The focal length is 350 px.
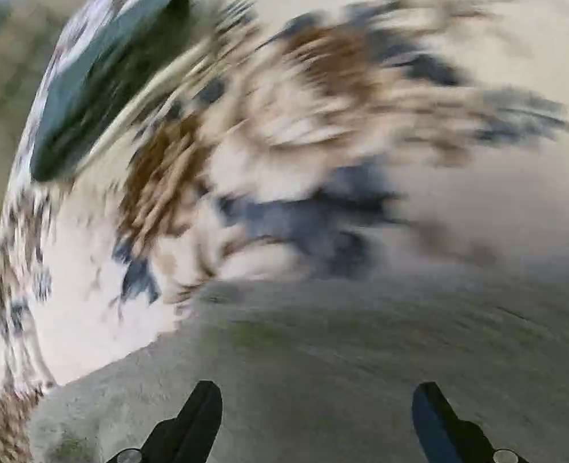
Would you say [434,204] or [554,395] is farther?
[434,204]

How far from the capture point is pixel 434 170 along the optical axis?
0.708 ft

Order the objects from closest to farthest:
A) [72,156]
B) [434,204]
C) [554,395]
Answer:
[554,395] → [434,204] → [72,156]

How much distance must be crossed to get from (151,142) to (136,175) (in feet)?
0.132

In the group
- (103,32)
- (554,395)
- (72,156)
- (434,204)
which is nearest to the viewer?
(554,395)

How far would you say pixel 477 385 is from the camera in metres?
0.164

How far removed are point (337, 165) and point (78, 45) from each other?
72.1 cm

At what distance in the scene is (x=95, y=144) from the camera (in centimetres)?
37.6

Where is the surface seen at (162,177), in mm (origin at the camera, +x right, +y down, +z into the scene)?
(-127, -60, 345)

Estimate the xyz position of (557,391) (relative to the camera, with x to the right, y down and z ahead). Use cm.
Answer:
(15.6, 8.5, 13.7)

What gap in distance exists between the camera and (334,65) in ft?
0.903

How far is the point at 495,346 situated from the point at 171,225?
285 millimetres

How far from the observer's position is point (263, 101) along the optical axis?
303mm

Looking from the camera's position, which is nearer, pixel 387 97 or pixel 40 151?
pixel 387 97

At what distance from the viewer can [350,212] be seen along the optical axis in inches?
9.36

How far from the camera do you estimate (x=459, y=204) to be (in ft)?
0.666

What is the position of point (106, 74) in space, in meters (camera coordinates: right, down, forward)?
(-0.191, -0.175, 0.311)

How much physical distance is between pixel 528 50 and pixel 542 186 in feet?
0.395

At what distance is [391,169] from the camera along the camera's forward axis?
0.231 meters

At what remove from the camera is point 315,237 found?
0.246 metres

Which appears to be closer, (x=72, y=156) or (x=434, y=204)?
(x=434, y=204)

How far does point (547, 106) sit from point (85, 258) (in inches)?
19.05

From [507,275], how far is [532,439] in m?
0.101
